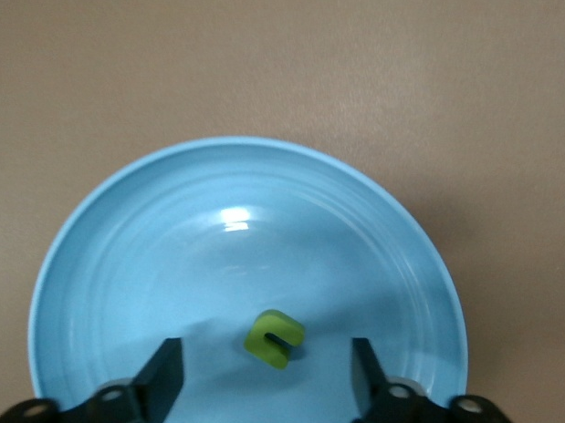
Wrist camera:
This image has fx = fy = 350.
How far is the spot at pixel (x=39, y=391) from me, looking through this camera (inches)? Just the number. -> 6.4
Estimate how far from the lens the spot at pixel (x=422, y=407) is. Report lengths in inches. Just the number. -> 4.0
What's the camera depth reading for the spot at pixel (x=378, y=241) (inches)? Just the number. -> 6.3
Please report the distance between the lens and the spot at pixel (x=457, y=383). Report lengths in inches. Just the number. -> 5.9
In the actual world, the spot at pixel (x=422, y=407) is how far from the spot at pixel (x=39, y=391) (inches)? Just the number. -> 6.6
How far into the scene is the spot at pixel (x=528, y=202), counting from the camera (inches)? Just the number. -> 6.5
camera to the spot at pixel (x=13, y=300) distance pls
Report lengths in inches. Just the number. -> 7.6
